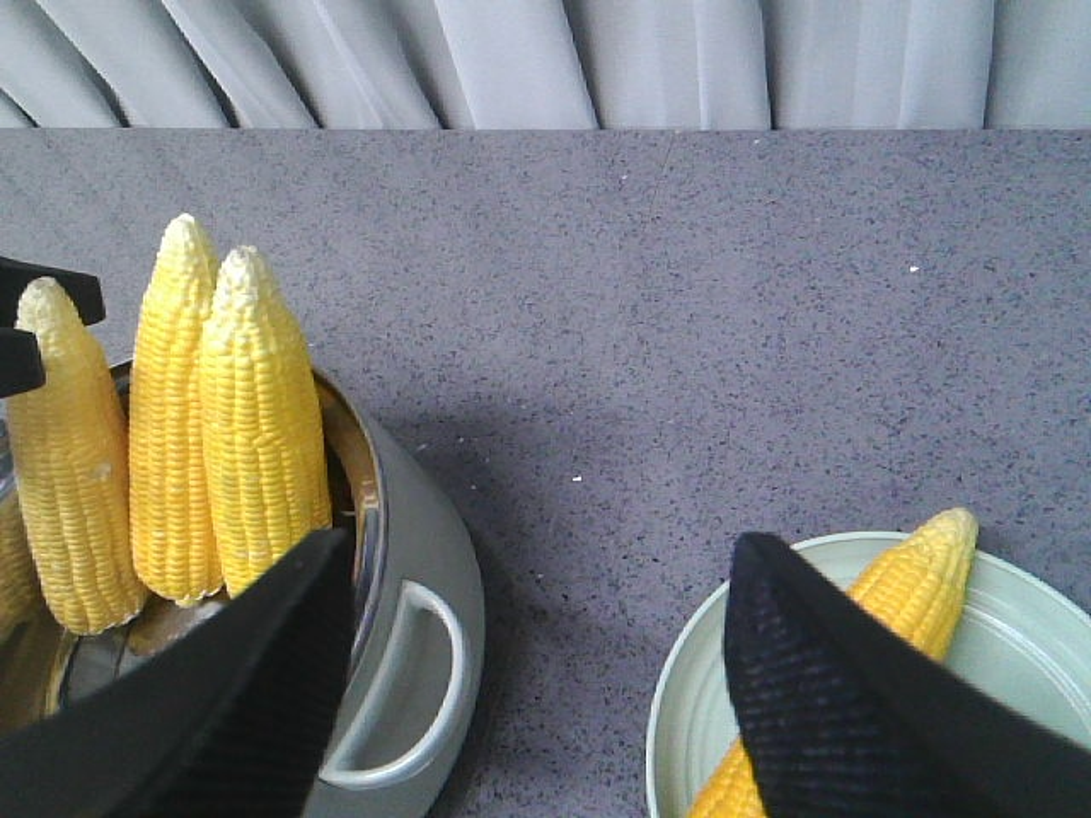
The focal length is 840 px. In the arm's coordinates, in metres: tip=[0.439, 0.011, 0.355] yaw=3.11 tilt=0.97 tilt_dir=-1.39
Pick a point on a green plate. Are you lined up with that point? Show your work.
Green plate: pixel (1020, 646)
Going straight down, the gripper lands at: (722, 806)
Gap right in the image ≈ 0.123 m
Gap up in the image ≈ 0.059 m
Image right, in the arm's axes = (cos(yaw), sin(yaw)) = (cos(3.11), sin(3.11)) = (-1.000, 0.032)
Image up, in the arm's axes = (-sin(yaw), cos(yaw)) = (-0.032, -1.000)
Move = gap right * image right + gap up * image up = 0.123 * (-1.000, 0.032) + 0.059 * (-0.032, -1.000) = (-0.125, -0.055) m
Goal = tip + move = (0.439, 0.011) + (-0.125, -0.055) = (0.314, -0.044) m
Distance to move = sqrt((-0.125)^2 + (-0.055)^2) = 0.137 m
Lined up (within 0.02 m)? 0.137 >= 0.02, so no
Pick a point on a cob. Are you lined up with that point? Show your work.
Cob: pixel (65, 425)
Going straight down, the gripper lands at: (722, 806)
Gap right in the image ≈ -0.247 m
Gap up in the image ≈ 0.138 m
Image right, in the arm's axes = (cos(yaw), sin(yaw)) = (cos(3.11), sin(3.11)) = (-1.000, 0.032)
Image up, in the arm's axes = (-sin(yaw), cos(yaw)) = (-0.032, -1.000)
Move = gap right * image right + gap up * image up = -0.247 * (-1.000, 0.032) + 0.138 * (-0.032, -1.000) = (0.243, -0.146) m
Goal = tip + move = (0.439, 0.011) + (0.243, -0.146) = (0.682, -0.135) m
Distance to move = sqrt(0.243^2 + (-0.146)^2) = 0.283 m
Lined up (within 0.02 m)? 0.283 >= 0.02, so no
